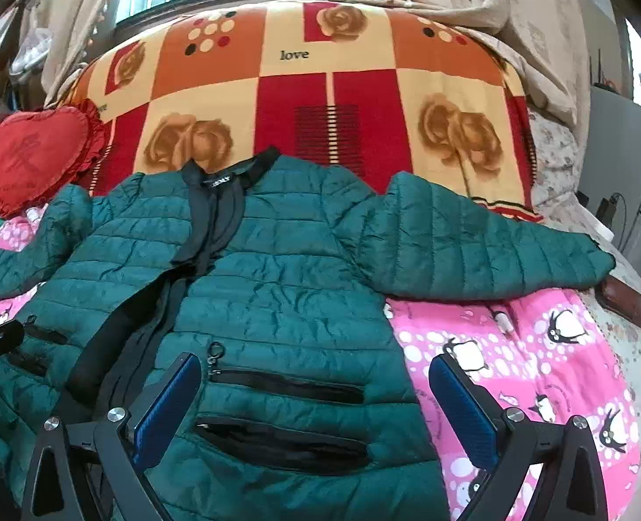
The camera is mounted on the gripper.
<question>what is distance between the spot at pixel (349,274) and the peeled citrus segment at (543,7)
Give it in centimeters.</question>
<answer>Peeled citrus segment not visible.</answer>
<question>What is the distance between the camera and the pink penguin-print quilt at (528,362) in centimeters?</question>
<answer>23.4 centimeters.</answer>
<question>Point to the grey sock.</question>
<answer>Grey sock not visible.</answer>
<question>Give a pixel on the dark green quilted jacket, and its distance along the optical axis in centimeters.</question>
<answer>(273,292), 27.1 centimeters</answer>
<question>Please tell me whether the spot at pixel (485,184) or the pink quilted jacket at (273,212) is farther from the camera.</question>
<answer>Not found.</answer>
